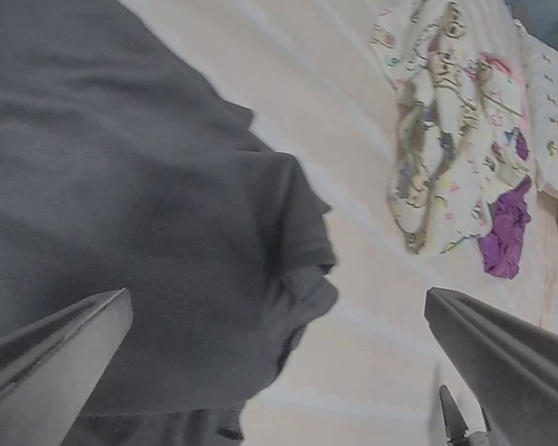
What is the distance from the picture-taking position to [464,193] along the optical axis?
0.899 feet

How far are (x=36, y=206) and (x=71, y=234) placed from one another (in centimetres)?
2.0

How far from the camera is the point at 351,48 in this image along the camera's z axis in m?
0.28

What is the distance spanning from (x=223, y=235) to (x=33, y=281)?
0.10 meters

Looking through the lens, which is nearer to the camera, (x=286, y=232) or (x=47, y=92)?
(x=47, y=92)

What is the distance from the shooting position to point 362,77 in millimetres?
284

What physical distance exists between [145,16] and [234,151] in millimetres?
101

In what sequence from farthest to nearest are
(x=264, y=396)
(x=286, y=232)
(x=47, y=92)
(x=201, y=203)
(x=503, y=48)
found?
(x=503, y=48) > (x=264, y=396) > (x=286, y=232) > (x=201, y=203) > (x=47, y=92)

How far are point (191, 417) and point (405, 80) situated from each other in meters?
0.34

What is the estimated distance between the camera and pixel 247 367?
0.627 feet

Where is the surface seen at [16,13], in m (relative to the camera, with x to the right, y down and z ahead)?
(-0.130, -0.093, 0.105)

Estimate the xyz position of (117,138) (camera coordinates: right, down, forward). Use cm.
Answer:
(-7.9, -3.8, 14.2)

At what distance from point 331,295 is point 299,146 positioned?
111 millimetres

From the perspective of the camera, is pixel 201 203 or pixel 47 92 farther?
pixel 201 203

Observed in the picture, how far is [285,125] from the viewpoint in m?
0.23

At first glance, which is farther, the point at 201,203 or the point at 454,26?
the point at 454,26

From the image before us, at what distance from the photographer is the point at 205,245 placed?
0.17 m

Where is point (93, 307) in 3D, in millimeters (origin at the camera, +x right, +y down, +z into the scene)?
(-49, 25, 81)

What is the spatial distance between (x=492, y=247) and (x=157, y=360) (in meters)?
0.47

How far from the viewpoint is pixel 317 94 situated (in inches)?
9.67

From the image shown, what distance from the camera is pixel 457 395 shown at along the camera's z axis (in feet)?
1.39

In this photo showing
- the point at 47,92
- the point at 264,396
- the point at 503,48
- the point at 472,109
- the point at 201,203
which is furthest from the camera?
the point at 503,48

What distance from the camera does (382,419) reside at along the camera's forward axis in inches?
12.14
